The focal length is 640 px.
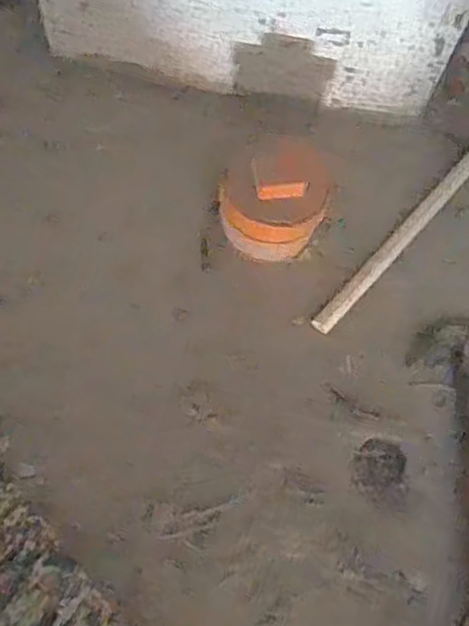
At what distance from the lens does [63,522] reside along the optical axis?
62.9 cm

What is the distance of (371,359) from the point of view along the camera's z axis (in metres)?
0.71

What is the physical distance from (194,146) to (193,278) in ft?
0.59

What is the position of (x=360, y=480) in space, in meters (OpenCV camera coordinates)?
(0.121, 0.160, 0.675)

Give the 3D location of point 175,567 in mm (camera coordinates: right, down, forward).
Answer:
(-58, 231, 628)

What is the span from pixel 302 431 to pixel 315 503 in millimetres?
68

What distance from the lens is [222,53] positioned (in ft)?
2.51

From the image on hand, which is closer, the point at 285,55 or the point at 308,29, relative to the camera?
the point at 308,29

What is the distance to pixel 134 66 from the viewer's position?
79.9 centimetres

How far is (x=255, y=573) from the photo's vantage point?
0.64 m

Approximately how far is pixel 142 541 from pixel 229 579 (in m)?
0.09

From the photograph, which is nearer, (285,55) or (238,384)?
(238,384)

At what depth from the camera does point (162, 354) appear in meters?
0.70

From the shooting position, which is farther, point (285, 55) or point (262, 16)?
point (285, 55)

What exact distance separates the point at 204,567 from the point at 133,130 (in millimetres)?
502

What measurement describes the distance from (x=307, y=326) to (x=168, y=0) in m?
0.41

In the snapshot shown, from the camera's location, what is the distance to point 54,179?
2.491ft

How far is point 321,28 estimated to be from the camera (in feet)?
2.35

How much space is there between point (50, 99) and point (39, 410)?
0.41 m

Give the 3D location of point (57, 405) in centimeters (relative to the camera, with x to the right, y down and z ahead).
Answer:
(-18.5, 9.3, 66.9)

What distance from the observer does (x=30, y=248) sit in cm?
73.1
